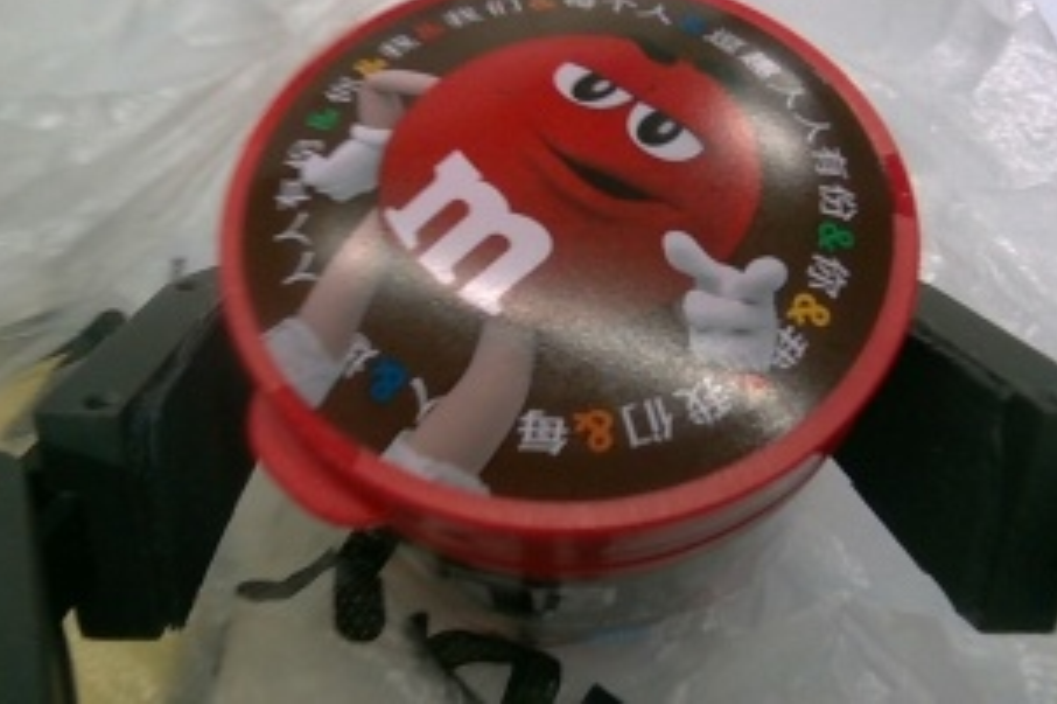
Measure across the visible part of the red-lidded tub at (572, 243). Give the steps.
Physical span ≈ 5.3 cm
Edges: (225, 274), (915, 274)
Span in pixels = 915 - 225 = 690 px
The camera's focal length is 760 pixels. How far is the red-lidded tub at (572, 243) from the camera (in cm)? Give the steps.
Distance from the camera = focal length · physical span / span in pixels = 760 · 5.3 / 690 = 5.8 cm
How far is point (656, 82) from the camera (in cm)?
6.6
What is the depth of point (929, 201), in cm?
15.1
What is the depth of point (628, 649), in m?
0.104
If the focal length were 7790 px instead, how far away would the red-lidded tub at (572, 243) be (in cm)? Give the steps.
Distance from the camera = focal length · physical span / span in pixels = 7790 · 5.3 / 690 = 59.8 cm
